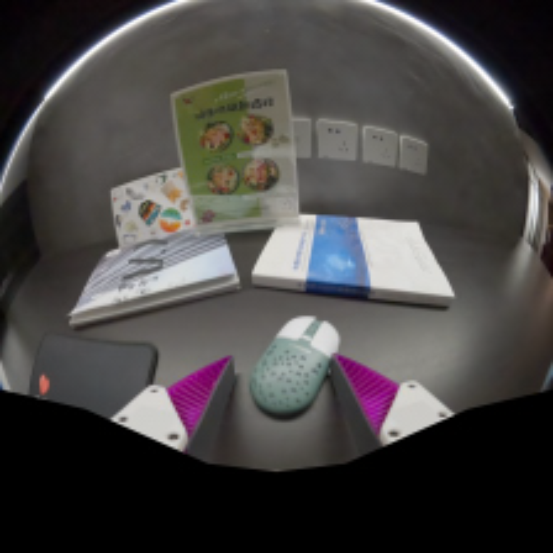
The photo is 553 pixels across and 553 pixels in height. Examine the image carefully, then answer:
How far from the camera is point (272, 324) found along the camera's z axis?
24.5cm

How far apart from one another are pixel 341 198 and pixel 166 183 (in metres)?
0.397

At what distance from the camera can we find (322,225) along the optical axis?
39.9cm

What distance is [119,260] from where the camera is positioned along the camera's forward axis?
355 mm

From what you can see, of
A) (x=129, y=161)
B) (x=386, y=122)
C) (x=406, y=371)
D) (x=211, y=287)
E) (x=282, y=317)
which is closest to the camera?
(x=406, y=371)

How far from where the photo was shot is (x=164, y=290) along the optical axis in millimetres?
263

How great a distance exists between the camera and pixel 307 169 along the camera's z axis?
16.48 inches

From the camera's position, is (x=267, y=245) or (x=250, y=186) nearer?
(x=267, y=245)

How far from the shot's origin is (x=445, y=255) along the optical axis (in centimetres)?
36.9

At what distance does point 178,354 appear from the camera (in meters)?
0.209

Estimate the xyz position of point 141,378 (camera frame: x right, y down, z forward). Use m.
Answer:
(-0.141, 0.108, 0.173)

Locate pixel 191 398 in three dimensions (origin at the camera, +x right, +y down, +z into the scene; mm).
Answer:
(-46, 66, 96)

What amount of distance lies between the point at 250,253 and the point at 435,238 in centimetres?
45.9

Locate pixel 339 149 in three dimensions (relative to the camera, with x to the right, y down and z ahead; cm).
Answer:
(13.3, -26.9, 38.9)

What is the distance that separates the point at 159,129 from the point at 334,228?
1.450ft

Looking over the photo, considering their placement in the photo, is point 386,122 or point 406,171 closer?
point 386,122

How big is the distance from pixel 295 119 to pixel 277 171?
5.35 inches

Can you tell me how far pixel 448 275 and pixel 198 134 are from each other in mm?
526

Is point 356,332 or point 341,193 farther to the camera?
point 341,193

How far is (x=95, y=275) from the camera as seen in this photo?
0.317 meters

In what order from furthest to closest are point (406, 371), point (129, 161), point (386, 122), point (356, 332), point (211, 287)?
point (129, 161) → point (386, 122) → point (211, 287) → point (356, 332) → point (406, 371)

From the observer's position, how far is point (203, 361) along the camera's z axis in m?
0.203

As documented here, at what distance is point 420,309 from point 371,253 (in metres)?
0.119
